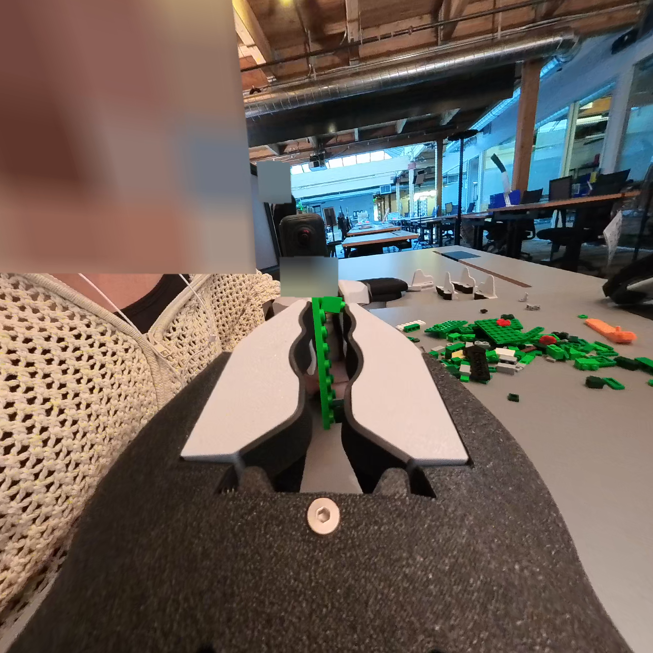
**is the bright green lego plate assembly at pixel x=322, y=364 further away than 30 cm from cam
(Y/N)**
N.

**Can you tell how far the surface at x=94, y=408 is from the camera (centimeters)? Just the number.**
19.9

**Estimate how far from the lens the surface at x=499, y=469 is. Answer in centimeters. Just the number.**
6.1

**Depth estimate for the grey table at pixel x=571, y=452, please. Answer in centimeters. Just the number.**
19.5

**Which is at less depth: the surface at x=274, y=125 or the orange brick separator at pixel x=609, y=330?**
orange brick separator at pixel x=609, y=330

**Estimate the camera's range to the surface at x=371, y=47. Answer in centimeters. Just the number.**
393.4

